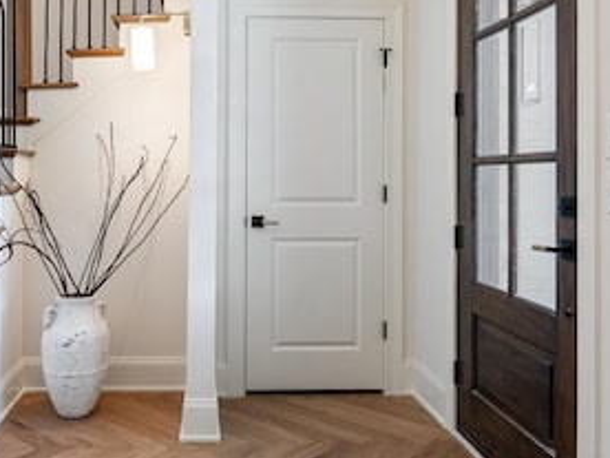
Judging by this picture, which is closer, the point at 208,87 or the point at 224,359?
the point at 208,87

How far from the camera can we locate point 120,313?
3.39 meters

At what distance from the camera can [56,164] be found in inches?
127

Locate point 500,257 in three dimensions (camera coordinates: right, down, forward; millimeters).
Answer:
(728, 99, 2649)

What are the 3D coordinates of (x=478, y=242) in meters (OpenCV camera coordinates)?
(0.69, 0.04, 2.82)

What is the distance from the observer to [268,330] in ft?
11.2

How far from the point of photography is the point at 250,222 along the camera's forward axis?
3.31 meters

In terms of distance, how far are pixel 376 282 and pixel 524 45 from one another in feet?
4.84

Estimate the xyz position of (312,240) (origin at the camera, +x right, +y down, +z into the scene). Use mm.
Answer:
(20, 48, 3393)

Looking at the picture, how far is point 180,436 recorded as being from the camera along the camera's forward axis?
9.27ft

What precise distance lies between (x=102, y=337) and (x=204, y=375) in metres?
0.53

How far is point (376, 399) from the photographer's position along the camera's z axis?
3.45 meters

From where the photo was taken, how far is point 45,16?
3737 millimetres

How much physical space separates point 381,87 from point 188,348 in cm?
162

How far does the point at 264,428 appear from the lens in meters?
2.99

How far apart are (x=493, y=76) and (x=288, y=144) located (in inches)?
42.1

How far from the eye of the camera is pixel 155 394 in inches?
133

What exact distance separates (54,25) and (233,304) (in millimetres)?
2320

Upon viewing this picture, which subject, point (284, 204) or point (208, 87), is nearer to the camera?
point (208, 87)

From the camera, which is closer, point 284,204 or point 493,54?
point 493,54

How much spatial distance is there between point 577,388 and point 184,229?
199 cm
